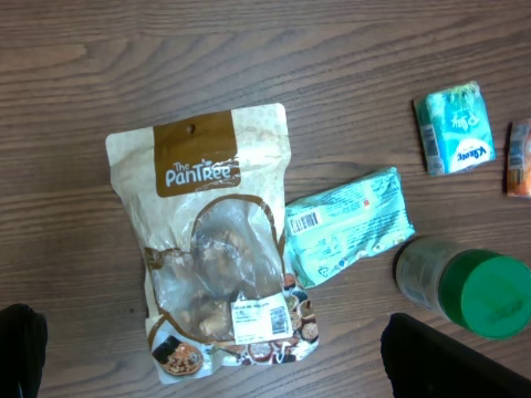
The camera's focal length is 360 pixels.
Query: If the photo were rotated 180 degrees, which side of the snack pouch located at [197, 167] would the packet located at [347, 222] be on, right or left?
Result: left
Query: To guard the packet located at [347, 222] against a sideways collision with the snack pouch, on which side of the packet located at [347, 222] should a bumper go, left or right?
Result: left
